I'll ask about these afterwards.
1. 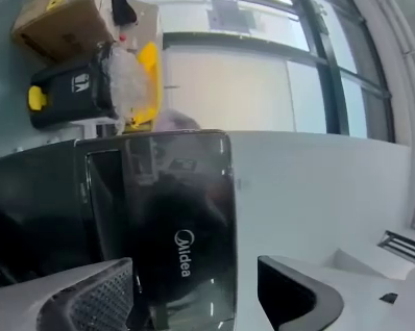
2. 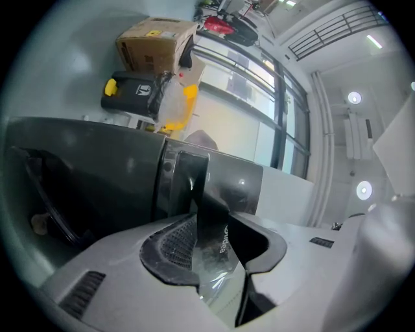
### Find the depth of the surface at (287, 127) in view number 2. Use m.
2.01

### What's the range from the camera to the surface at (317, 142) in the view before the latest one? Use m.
1.18

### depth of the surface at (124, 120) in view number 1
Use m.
0.67

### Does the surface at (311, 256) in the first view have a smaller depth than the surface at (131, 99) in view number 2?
no

